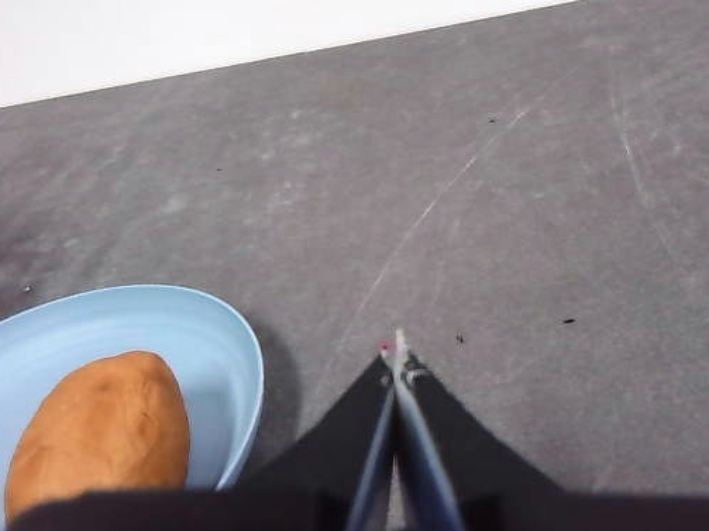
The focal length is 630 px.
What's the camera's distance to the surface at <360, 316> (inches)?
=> 13.2 in
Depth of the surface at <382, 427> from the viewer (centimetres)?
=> 10.2 cm
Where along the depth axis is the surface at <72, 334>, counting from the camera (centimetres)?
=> 35.3 cm
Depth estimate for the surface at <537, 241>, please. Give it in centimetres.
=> 35.4 cm
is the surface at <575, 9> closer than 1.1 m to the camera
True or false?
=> True
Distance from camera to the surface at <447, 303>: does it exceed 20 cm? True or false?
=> True
